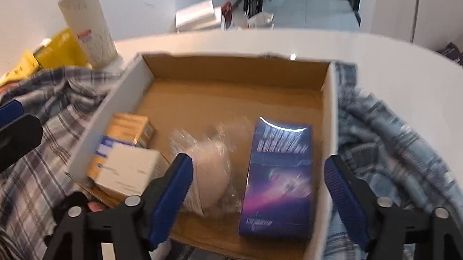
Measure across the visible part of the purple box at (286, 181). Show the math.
True size ≈ 4.9 cm
Endpoints: (247, 176), (312, 185)
Size in pixels = √((312 - 247)² + (185 - 176)²) = 66 px
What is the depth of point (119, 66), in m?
0.349
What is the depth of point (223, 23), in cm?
130.2
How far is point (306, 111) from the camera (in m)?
0.216
